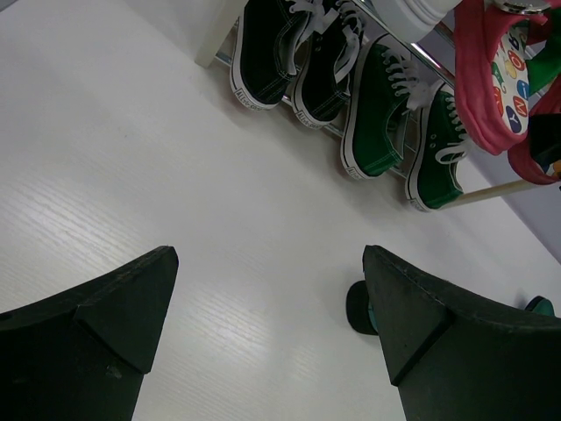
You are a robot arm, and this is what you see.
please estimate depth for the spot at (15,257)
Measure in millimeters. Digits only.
289

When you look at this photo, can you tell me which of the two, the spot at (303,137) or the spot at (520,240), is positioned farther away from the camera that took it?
spot at (520,240)

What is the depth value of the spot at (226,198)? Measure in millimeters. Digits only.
402

